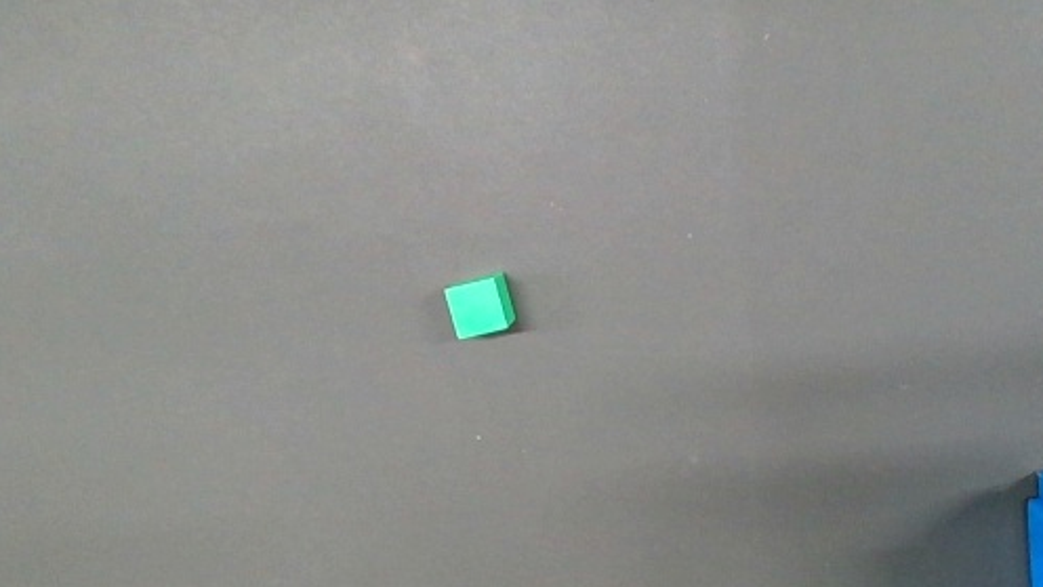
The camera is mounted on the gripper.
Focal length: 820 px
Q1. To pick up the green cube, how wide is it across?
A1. About 45 mm across.

